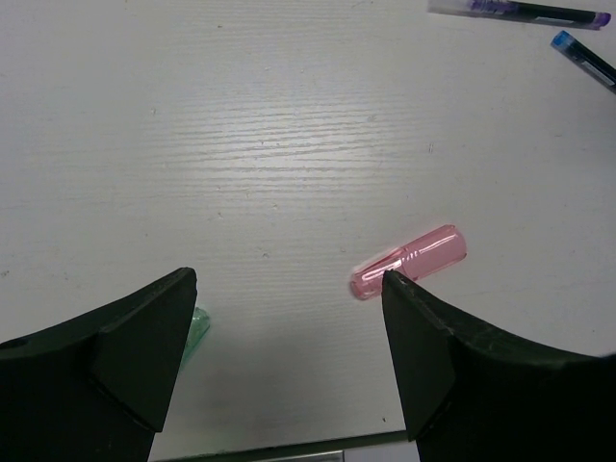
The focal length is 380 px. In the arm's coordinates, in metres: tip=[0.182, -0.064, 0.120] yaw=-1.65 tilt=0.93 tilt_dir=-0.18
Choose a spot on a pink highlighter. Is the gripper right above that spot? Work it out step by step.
Pink highlighter: pixel (409, 260)
Where the gripper would land: (271, 265)
Gap right in the picture ≈ 0.095 m
Gap up in the picture ≈ 0.005 m
Picture right, in the arm's axes = (cos(yaw), sin(yaw)) = (cos(-1.65), sin(-1.65)) = (-0.079, -0.997)
Picture up, in the arm's axes = (-sin(yaw), cos(yaw)) = (0.997, -0.079)
Move = gap right × picture right + gap up × picture up = 0.095 × (-0.079, -0.997) + 0.005 × (0.997, -0.079) = (-0.003, -0.095) m
Target = tip + move = (0.182, -0.064) + (-0.003, -0.095) = (0.179, -0.159) m
Distance to move = √((-0.003)² + (-0.095)²) = 0.095 m
Lined up (within 0.02 m)? 0.095 ≥ 0.02, so no
